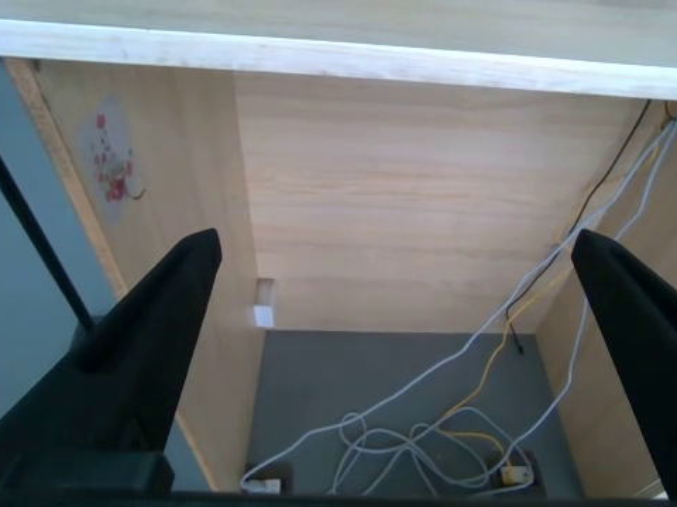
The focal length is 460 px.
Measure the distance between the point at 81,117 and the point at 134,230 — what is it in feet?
0.395

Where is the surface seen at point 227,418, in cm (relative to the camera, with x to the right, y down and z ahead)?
(-19.0, 29.0, 80.8)

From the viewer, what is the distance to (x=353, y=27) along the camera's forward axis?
0.813 feet

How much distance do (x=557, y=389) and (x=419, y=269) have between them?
0.464 meters

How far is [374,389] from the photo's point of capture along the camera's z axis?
43.35 inches

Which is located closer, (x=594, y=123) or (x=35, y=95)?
(x=35, y=95)

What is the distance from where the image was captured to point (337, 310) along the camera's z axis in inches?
44.91

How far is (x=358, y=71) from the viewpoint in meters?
0.252

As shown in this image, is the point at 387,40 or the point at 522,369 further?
the point at 522,369

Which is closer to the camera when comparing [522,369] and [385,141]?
[385,141]

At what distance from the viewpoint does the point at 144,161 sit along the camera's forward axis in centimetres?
42.6

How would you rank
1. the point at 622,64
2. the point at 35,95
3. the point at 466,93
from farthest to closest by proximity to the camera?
the point at 466,93, the point at 35,95, the point at 622,64

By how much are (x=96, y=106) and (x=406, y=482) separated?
933 millimetres

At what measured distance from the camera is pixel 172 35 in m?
0.243

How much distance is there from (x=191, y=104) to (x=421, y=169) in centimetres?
44.8

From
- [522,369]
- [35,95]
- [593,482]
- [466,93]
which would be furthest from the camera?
[522,369]

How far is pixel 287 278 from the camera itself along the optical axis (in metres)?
1.052

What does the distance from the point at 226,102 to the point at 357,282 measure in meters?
0.518

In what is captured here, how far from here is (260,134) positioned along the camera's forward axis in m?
0.796

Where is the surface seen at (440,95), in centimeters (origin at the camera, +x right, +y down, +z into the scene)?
(17.0, -25.9, 75.6)

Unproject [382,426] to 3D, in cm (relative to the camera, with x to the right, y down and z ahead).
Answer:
(10.4, 40.1, 104.9)

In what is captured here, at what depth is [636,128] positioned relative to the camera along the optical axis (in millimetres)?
781

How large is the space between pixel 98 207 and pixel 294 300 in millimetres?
775
